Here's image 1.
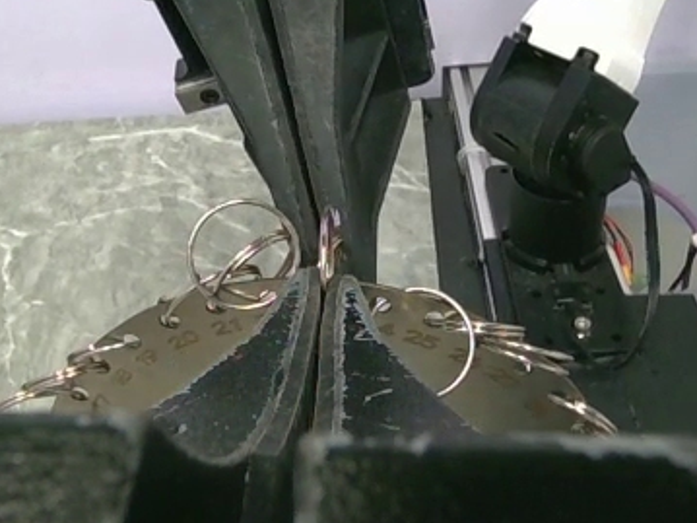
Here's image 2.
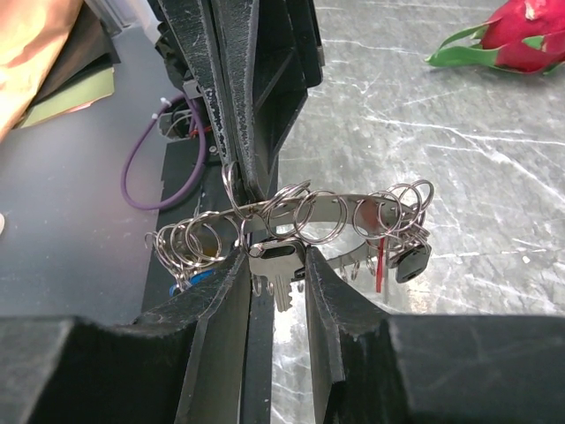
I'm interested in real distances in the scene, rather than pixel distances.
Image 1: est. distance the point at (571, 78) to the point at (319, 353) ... 13.4 in
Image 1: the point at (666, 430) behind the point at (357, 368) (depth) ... 12.1 in
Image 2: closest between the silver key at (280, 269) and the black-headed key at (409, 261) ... the silver key
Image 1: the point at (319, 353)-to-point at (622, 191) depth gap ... 18.5 in
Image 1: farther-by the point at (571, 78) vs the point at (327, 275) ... 9.8 in
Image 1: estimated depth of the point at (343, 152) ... 6.7 in
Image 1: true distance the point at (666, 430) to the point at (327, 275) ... 12.5 in
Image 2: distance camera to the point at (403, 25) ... 20.7 in
